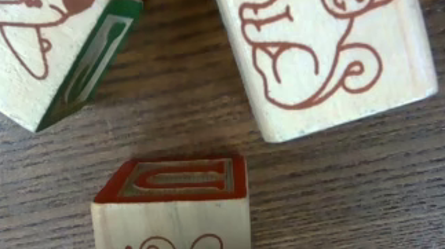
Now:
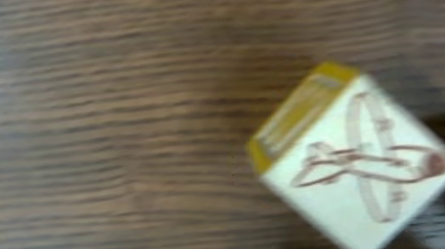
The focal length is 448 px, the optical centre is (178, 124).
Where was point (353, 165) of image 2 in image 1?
out of view
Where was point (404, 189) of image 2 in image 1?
[49, 34]
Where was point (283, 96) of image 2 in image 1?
out of view
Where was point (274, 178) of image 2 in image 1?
out of view
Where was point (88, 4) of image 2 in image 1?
out of view
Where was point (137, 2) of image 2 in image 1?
out of view
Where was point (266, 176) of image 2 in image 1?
out of view
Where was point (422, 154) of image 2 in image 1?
out of view
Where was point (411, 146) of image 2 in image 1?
out of view
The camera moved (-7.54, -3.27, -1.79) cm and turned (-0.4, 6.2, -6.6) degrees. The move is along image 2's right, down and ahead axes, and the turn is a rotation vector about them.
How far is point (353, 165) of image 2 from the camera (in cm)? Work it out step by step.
In image 1: out of view, so can't triangulate
Depth by eye ~ 9.2 cm
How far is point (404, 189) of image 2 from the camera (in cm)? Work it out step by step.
In image 1: (49, 34)
Lens distortion: small
With the camera's turn undone = (49, 34) rotated by (0.4, -6.2, 6.6) degrees = (6, 10)
Disparity in x = 6 - 404 = -398 px
Pixels from centre = 6 - 178 = -172 px
Depth = (focal length * move right - pixels from centre * move ahead) / disparity = (448 * (-7.54) - (-172) * (-1.79)) / (-398) = (-3377.92 - 307.88) / (-398) = -3685.8 / (-398) = 9.3 cm
